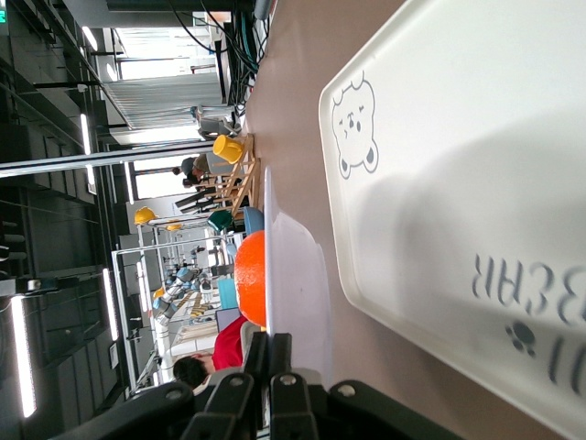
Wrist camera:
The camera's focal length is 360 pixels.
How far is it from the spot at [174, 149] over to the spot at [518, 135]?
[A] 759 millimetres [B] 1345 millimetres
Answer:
B
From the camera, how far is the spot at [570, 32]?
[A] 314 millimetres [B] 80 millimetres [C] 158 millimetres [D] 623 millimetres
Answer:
C
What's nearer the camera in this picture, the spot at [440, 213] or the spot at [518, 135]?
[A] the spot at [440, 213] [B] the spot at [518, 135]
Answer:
B
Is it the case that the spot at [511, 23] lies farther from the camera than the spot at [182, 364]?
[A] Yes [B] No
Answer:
B
